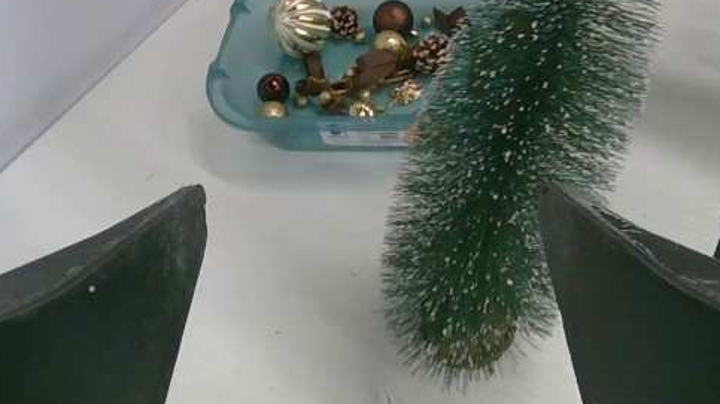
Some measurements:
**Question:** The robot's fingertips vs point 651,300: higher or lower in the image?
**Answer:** higher

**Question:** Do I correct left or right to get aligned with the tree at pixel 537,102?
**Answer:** right

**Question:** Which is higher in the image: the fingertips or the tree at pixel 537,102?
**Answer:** the tree at pixel 537,102

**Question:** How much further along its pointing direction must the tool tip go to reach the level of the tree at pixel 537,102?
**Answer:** 4.0 inches

